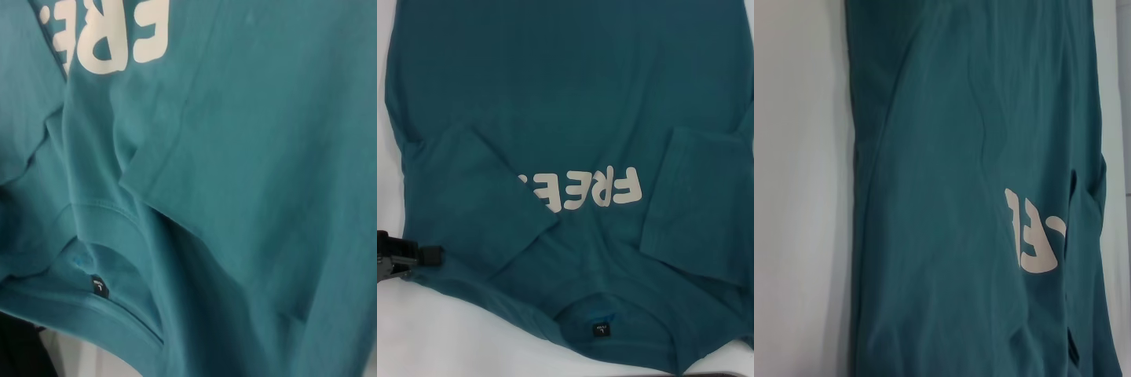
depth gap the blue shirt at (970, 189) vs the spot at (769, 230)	11 cm.
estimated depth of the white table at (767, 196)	14 cm.
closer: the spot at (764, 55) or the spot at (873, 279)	The spot at (764, 55).
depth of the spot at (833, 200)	16 cm.
